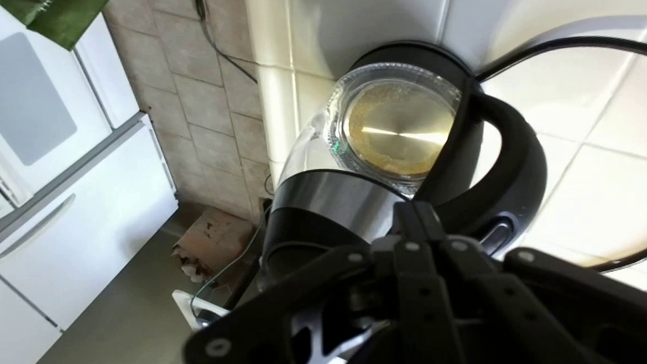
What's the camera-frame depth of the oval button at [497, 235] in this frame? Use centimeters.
22.4 cm
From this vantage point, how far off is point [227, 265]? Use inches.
97.1 in
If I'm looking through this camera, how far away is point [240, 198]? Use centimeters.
254.0 cm
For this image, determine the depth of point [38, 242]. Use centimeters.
189.0 cm
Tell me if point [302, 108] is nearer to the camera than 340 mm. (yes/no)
no
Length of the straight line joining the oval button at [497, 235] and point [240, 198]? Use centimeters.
239.6 cm
